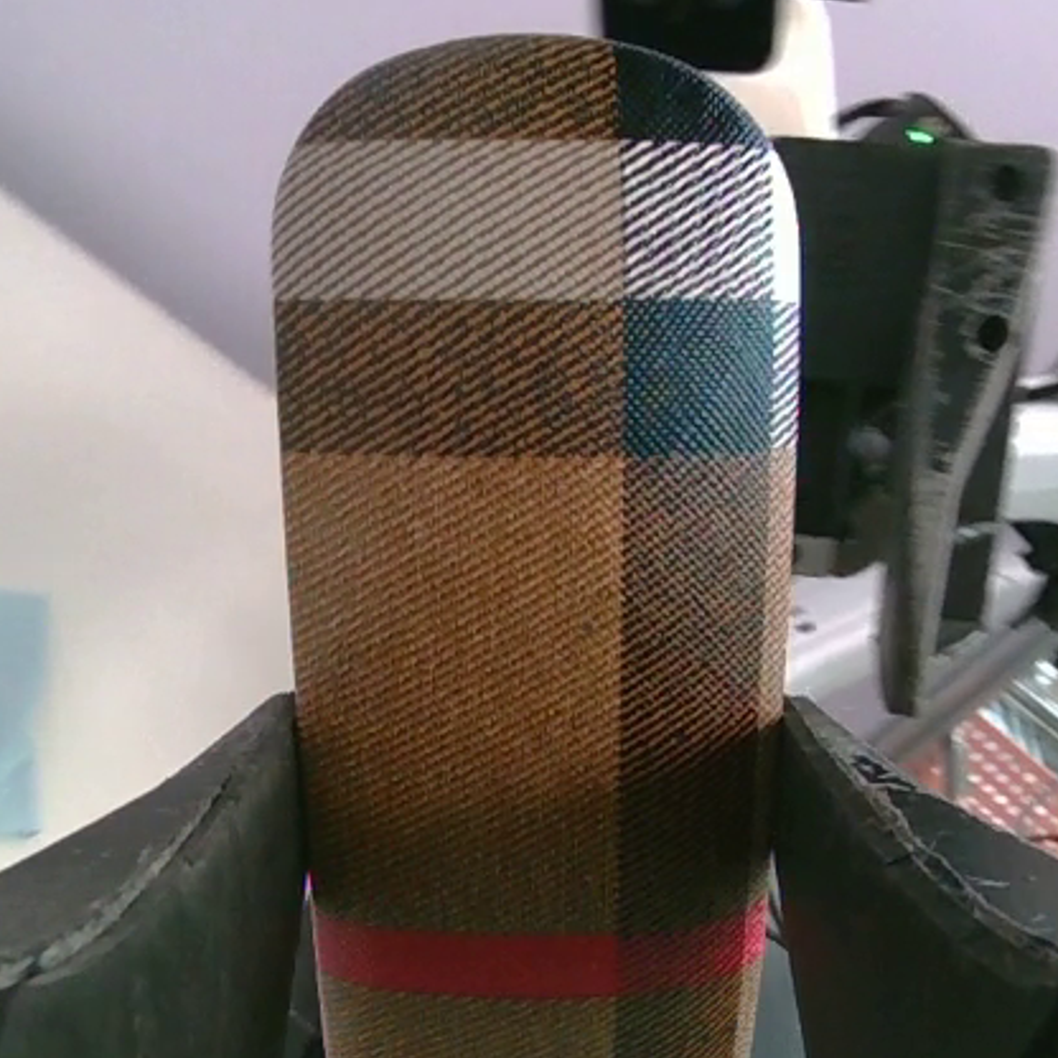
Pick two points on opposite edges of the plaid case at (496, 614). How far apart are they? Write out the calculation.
Actual size: about 6.0 cm
Edge pixels: (293, 614), (787, 614)
Size in pixels = 787 - 293 = 494 px
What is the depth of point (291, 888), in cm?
12.8
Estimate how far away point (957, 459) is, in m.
0.21
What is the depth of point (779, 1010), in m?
0.63
